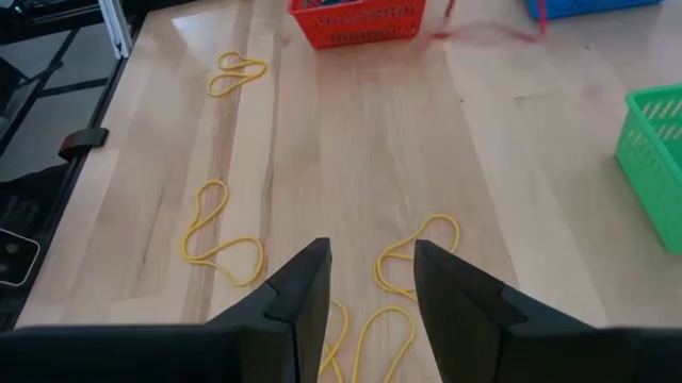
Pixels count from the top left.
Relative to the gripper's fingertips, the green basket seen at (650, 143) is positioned nineteen centimetres to the right, one centimetre up and twelve centimetres forward.
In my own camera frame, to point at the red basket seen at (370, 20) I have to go up.
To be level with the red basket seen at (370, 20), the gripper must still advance thirty-two centimetres.
